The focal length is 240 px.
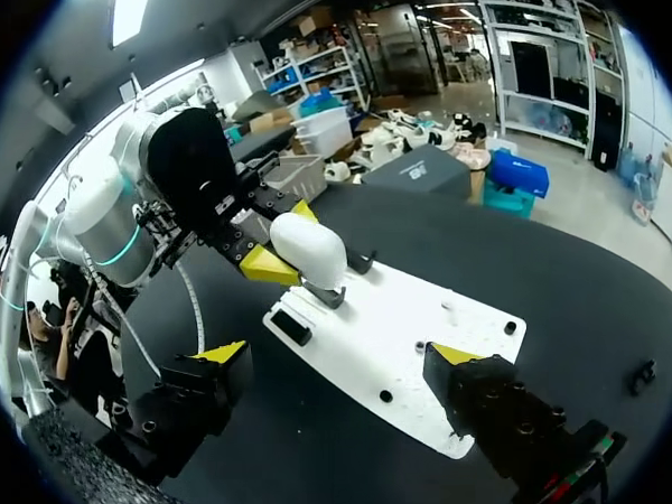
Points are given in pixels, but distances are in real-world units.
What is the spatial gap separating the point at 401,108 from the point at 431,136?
208.6 cm

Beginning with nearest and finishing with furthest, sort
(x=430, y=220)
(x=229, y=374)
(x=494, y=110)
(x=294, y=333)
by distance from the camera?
(x=229, y=374) → (x=294, y=333) → (x=430, y=220) → (x=494, y=110)

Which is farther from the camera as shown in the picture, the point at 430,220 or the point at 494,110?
the point at 494,110

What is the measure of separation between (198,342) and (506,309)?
44.8cm

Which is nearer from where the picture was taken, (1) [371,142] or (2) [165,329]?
(2) [165,329]

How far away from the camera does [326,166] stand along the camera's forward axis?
100.8 centimetres

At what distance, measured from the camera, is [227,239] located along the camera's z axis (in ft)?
0.509

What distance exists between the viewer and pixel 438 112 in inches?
116.92

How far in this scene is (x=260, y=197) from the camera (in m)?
0.175

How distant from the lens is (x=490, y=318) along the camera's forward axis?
208mm

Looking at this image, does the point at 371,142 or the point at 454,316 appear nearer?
the point at 454,316

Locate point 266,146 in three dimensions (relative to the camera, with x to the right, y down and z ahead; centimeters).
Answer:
(-42.0, -63.8, 127.7)

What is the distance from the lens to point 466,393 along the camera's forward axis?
6.0 centimetres

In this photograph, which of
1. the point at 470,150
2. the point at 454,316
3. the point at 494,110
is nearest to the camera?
the point at 454,316

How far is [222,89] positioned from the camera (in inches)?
133.01

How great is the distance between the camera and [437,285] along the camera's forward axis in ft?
0.890

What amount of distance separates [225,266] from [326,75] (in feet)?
12.829

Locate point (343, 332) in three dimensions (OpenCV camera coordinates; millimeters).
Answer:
(8, 92, 261)

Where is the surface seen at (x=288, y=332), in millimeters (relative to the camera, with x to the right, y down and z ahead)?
(-56, 93, 260)

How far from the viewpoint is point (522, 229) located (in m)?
0.277

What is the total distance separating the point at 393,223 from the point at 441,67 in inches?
179.75

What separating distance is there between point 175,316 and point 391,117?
1.343m

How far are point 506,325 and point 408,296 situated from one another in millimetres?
121
